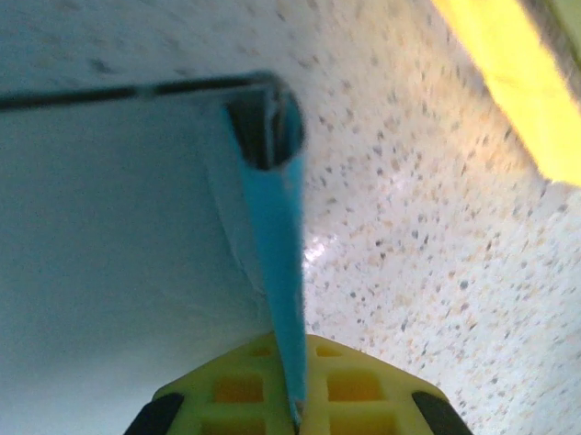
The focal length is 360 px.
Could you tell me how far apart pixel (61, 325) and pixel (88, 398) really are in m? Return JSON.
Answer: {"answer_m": 0.030}
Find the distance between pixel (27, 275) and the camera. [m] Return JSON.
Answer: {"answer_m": 0.103}
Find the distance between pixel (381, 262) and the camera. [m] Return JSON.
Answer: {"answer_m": 0.130}
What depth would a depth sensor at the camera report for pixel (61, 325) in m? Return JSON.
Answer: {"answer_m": 0.110}
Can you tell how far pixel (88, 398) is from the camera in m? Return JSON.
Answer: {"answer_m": 0.120}
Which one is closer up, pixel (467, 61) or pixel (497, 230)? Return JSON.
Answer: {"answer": "pixel (467, 61)"}
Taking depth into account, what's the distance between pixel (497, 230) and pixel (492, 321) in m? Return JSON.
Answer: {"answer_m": 0.042}
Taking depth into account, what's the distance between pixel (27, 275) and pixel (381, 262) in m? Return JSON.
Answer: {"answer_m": 0.112}
